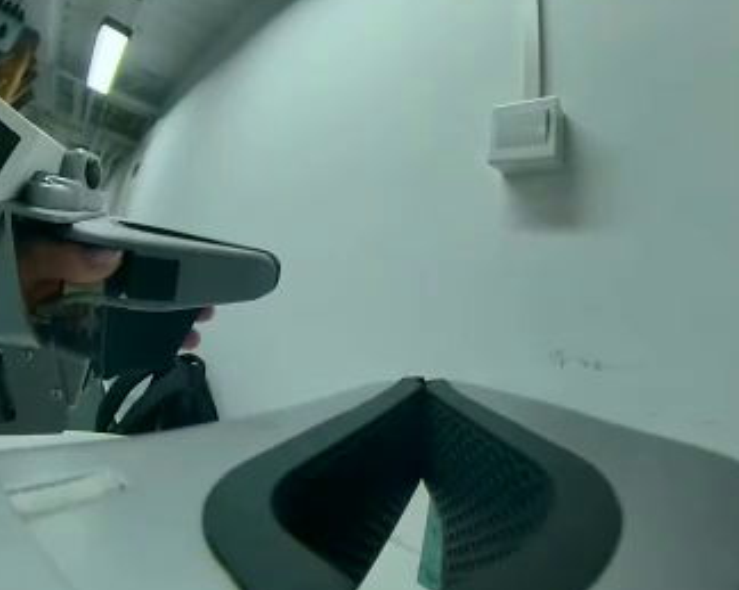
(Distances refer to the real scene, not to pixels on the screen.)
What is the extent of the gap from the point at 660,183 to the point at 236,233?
958 mm

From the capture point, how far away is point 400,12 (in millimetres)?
593

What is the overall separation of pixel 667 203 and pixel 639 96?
0.460 ft

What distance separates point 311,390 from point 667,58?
0.74 meters

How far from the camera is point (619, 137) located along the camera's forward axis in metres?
0.30

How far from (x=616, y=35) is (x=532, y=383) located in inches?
18.18

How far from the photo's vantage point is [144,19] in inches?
68.01

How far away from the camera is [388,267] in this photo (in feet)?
1.75

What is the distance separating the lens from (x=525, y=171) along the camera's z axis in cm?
37.8

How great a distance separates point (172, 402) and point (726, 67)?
1169 millimetres

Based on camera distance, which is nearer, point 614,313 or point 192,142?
point 614,313

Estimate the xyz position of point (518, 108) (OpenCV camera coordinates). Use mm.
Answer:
(178, -223, 348)

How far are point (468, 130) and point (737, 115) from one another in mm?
353

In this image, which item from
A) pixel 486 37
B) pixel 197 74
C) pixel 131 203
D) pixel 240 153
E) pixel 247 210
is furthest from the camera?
pixel 131 203

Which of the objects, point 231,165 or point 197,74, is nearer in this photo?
point 231,165

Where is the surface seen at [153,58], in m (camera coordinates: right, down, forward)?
(-1.823, -1.754, 2.189)

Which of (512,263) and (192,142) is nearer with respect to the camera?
(512,263)

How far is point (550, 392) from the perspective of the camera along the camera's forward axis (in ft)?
1.15

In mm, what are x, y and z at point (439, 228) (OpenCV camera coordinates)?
(97, -92, 474)

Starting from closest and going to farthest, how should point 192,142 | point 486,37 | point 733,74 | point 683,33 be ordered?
point 733,74, point 683,33, point 486,37, point 192,142

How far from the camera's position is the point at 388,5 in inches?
24.60

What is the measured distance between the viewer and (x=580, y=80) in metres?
0.33

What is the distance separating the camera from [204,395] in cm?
88.2
